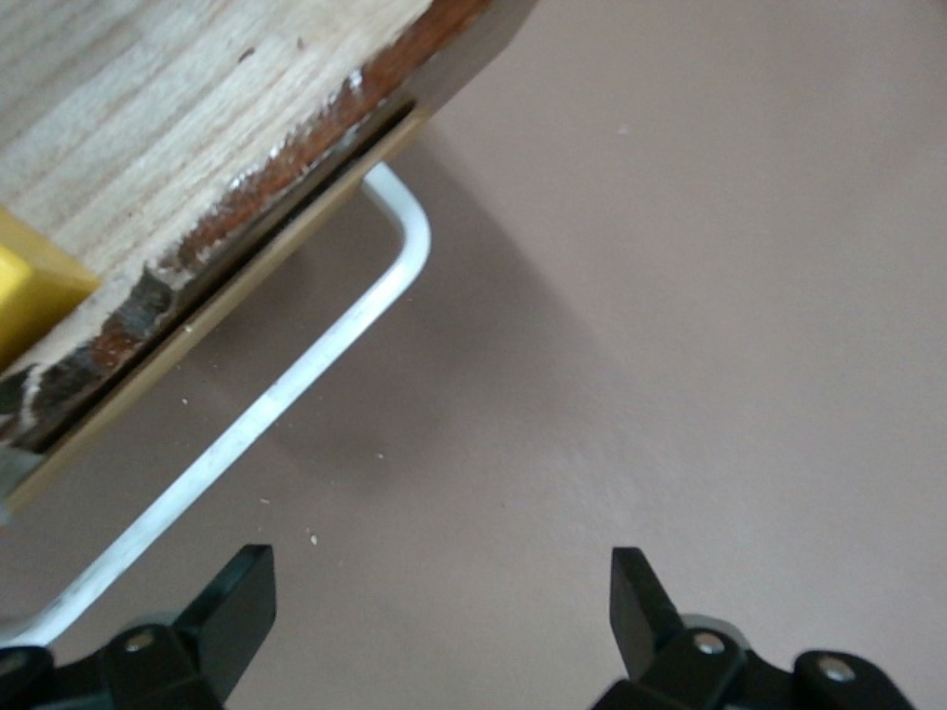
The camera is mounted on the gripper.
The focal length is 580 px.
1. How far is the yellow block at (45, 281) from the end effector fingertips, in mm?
123 millimeters.
